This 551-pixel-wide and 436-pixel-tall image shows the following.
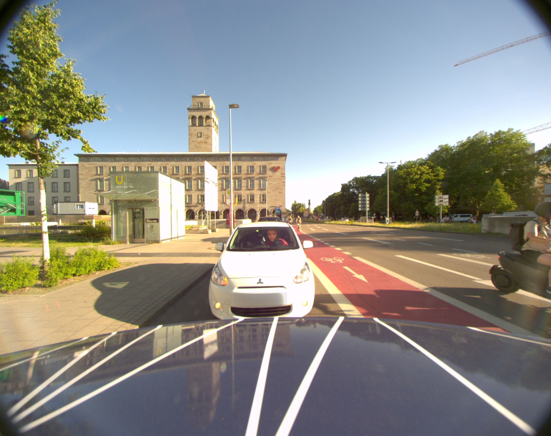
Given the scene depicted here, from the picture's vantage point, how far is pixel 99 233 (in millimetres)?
13948

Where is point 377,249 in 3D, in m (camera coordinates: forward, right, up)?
(9.37, 4.86, -1.43)

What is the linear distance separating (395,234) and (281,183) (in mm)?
42528

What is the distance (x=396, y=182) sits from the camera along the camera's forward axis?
52793mm

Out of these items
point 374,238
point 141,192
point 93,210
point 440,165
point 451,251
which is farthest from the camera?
point 440,165

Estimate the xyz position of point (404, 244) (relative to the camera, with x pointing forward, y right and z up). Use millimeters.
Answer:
(10475, 6917, -1337)

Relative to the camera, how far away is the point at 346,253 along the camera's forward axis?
8.64 meters

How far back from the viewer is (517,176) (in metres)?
49.6

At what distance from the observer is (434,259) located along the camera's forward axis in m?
7.12

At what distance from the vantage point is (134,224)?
1217 centimetres

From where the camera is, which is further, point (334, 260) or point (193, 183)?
point (193, 183)

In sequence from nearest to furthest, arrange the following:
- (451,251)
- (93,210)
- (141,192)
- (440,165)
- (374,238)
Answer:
(451,251) < (141,192) < (374,238) < (93,210) < (440,165)

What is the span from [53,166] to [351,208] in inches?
3030

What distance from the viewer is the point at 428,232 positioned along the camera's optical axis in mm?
16165

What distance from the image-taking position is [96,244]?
11.4 meters

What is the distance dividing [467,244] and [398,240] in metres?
3.19

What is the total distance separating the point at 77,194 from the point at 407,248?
8314 cm

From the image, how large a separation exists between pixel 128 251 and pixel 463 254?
1473 cm

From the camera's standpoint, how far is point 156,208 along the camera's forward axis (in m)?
11.3

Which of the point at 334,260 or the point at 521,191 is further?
the point at 521,191

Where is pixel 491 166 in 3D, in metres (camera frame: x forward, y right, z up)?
(58.16, 64.70, 16.04)

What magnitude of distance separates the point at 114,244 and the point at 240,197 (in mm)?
45680

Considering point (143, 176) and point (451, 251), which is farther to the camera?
point (143, 176)
